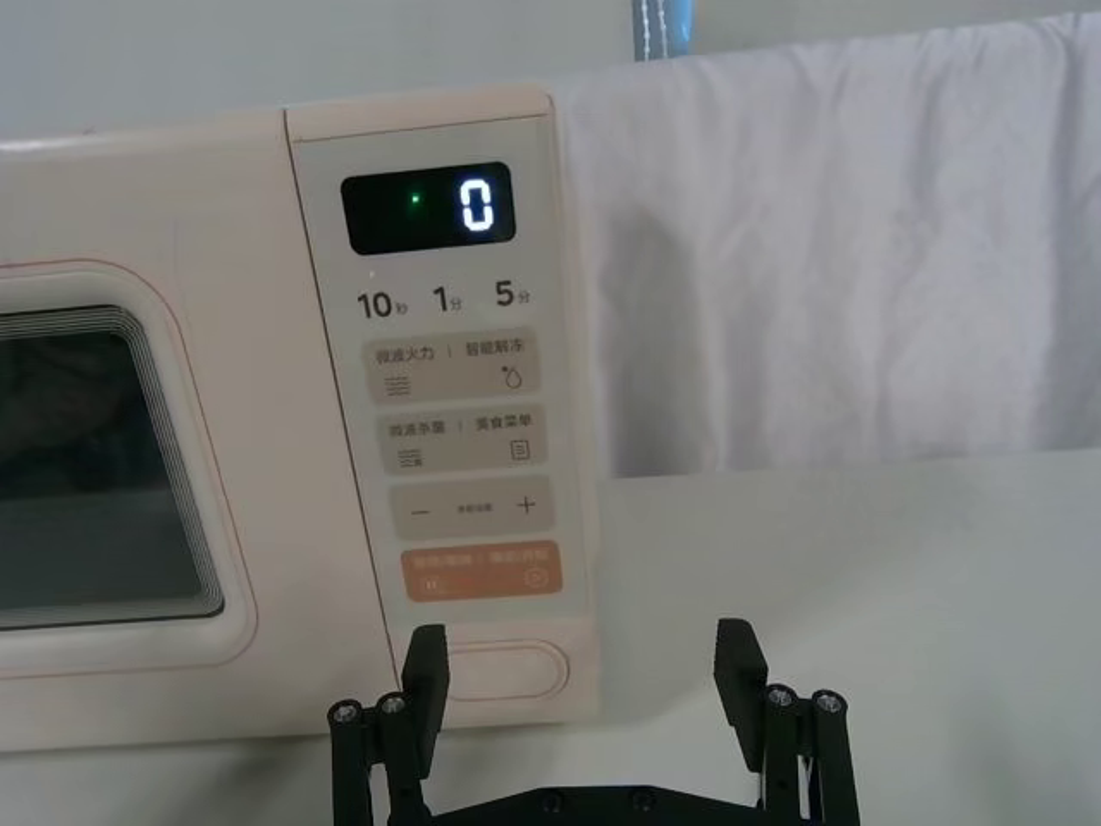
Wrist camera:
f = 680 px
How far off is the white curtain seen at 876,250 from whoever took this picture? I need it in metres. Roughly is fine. 0.53 meters.
